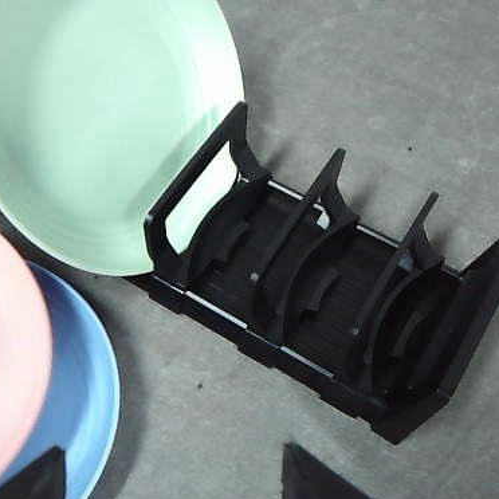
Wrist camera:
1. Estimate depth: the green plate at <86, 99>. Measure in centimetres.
36.1 cm
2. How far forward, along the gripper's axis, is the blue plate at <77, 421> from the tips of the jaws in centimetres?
20.1 cm
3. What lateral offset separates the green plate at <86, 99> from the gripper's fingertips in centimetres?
left 5.0 cm
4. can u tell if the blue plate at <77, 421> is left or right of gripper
left
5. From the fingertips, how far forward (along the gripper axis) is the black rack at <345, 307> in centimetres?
25.5 cm
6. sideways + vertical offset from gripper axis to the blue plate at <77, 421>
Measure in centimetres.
left 5.5 cm and down 11.0 cm
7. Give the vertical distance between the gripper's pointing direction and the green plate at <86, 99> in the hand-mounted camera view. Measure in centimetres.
up 6.4 cm
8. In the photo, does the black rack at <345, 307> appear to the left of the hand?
no
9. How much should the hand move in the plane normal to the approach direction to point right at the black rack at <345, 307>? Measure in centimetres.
right 11.0 cm and down 5.9 cm
